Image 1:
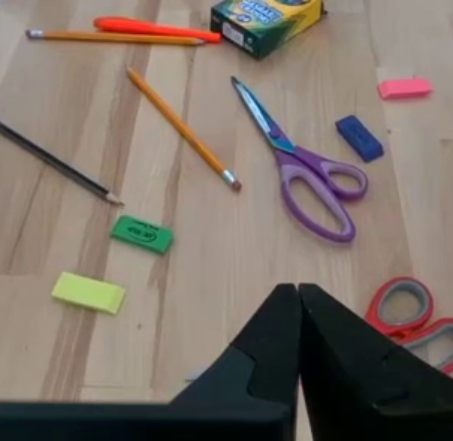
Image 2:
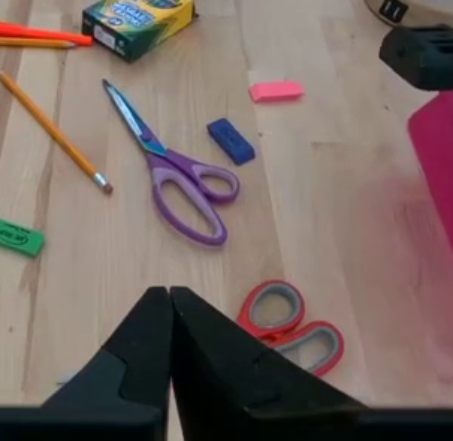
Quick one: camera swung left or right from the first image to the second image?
right
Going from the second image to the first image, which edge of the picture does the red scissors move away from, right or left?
left
